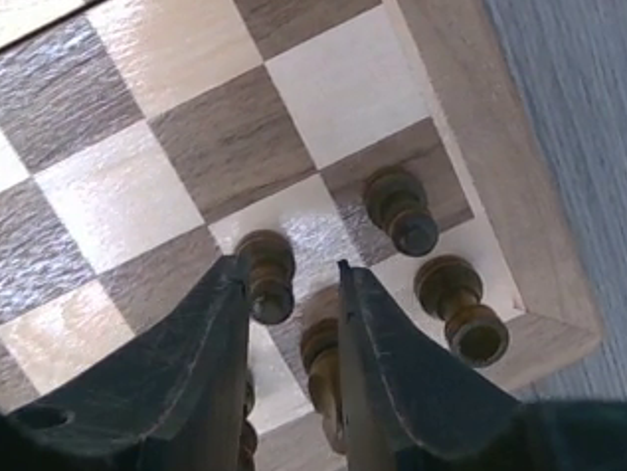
the surface at (194, 394) distance from lens (millimetres): 83
the surface at (84, 349) distance from lens (millimetres): 201
the surface at (580, 157) distance from lens (millimetres): 222
the surface at (564, 40) distance from lens (millimetres): 208
the surface at (517, 278) distance from lens (millimetres): 207
the surface at (531, 287) distance from lens (millimetres): 209
the surface at (129, 143) depth estimate (millimetres): 181
line length the surface at (517, 278) to the surface at (531, 287) (millimetres): 5
